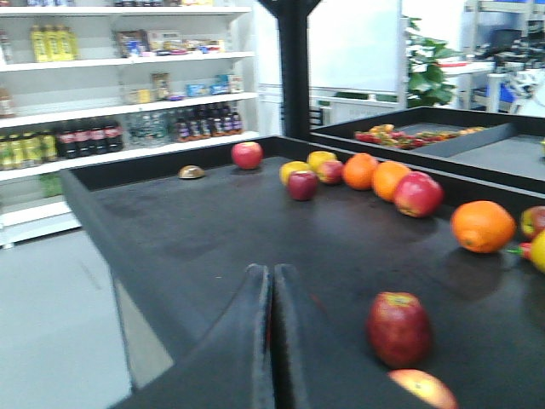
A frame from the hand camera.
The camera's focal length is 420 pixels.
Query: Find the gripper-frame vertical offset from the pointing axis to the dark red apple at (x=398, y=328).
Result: About 0.239 m down.
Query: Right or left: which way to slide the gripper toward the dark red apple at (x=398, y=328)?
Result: right
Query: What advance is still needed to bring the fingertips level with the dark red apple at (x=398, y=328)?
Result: Something like 0.279 m.
